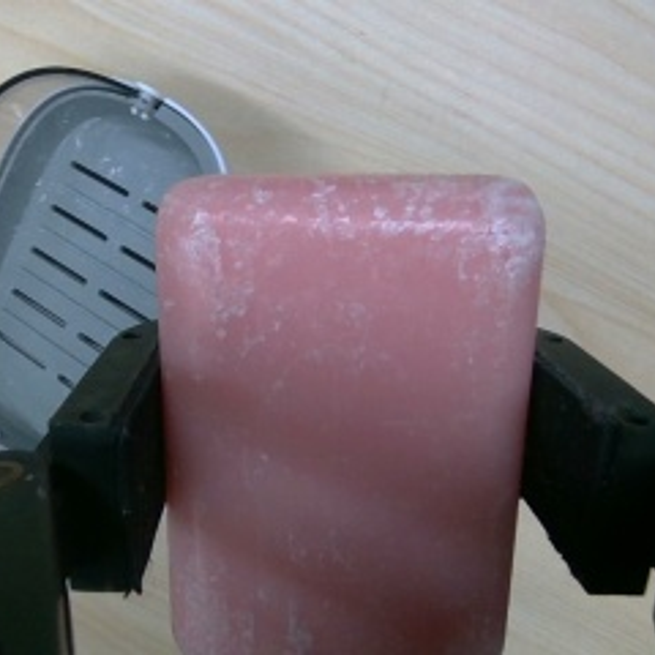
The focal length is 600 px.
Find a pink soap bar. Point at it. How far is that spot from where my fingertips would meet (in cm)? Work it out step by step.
Where the fingertips would meet: pixel (332, 361), depth ≈ 11.2 cm
Pink soap bar: pixel (347, 285), depth ≈ 7.2 cm
Ahead = object depth - fingertip depth = 7.2 - 11.2 = -4.0 cm
Right of the fingertips ≈ -0.1 cm
Down from the fingertips ≈ -1.2 cm
Total distance = sqrt(ahead^2 + right^2 + down^2) = sqrt((-4.0)^2 + (-0.1)^2 + (-1.2)^2) = 4.2 cm
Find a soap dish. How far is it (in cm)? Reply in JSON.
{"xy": [23, 285], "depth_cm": 20.7}
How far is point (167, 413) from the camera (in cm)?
8.1
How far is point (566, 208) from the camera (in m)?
0.22
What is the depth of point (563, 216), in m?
0.22
